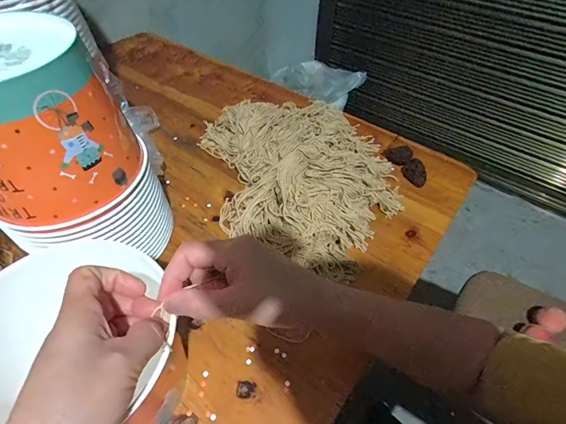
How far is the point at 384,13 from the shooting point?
3.781ft

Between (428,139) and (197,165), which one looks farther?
(428,139)

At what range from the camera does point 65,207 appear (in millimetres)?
309

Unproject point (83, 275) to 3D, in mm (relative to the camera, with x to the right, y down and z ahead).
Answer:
(-130, 41, 219)

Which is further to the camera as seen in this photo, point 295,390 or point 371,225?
point 371,225

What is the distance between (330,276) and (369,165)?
184mm

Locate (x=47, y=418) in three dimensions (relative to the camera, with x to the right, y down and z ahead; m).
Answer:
(-0.110, 0.097, 0.156)

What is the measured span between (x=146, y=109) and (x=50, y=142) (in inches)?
13.50

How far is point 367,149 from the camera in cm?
56.7

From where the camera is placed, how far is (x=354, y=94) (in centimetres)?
155.2

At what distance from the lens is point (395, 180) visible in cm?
51.8

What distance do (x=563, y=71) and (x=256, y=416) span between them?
391 millimetres

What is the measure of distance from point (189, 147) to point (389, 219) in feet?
1.139

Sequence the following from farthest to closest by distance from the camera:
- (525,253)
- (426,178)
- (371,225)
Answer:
1. (525,253)
2. (426,178)
3. (371,225)

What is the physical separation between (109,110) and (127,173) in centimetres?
6.3

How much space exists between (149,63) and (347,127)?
485 mm

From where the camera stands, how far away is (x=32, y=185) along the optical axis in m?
0.285

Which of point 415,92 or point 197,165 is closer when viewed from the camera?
point 197,165

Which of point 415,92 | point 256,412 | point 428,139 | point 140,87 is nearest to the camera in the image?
point 256,412

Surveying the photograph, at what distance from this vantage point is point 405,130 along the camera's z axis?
1.617 meters

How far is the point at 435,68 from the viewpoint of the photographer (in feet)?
4.047

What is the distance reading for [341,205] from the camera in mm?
438

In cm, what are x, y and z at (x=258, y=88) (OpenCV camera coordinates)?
(-4.8, -25.0, 67.4)
